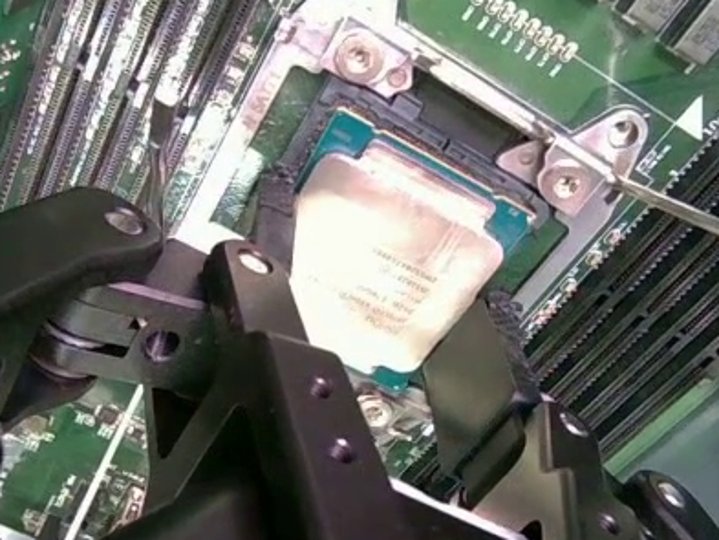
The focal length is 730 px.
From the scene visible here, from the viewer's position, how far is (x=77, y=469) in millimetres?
198

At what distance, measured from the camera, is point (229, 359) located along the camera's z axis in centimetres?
9.3

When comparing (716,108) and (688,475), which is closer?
(716,108)

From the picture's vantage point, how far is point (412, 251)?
0.489ft

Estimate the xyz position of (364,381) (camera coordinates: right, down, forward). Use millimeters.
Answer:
(1, 27, 171)

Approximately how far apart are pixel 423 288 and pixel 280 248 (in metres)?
0.041

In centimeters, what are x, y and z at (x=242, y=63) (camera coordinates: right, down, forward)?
(-2.2, -3.9, 13.8)

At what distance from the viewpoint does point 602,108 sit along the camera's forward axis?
14.2cm

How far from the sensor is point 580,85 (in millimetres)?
140

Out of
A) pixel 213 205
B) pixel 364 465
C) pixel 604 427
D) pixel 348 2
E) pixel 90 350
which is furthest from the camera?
pixel 604 427

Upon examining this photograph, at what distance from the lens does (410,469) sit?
191 mm

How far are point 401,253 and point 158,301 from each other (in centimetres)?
6.0

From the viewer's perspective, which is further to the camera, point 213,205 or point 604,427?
point 604,427

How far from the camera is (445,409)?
0.462 ft

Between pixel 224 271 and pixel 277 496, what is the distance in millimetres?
43

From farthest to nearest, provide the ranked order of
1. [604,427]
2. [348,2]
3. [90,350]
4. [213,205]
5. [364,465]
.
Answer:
1. [604,427]
2. [213,205]
3. [348,2]
4. [90,350]
5. [364,465]

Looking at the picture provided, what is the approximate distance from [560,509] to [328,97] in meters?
0.085

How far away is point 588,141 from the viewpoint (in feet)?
0.474

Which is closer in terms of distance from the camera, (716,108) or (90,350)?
(90,350)

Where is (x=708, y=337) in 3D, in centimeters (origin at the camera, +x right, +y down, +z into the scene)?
(7.8, 1.5, 16.5)

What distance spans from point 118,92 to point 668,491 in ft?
0.394

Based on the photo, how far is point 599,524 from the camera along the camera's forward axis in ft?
0.298
